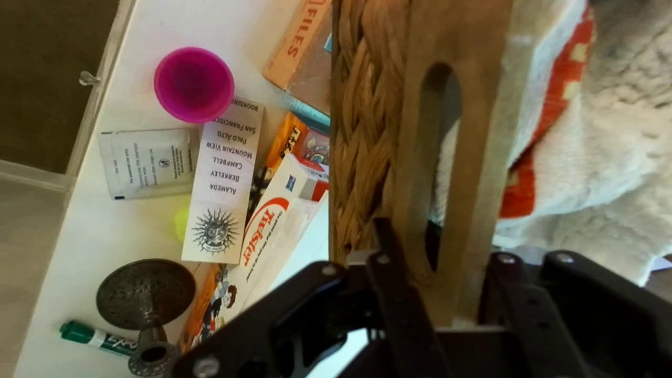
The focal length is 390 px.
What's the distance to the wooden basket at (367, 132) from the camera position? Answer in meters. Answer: 0.158 m
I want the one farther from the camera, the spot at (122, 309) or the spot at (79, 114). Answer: The spot at (79, 114)
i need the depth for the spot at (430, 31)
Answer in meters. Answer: 0.111 m
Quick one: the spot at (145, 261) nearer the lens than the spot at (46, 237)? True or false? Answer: True
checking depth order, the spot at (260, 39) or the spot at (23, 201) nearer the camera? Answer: The spot at (260, 39)
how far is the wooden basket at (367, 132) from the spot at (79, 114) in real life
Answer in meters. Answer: 1.395 m
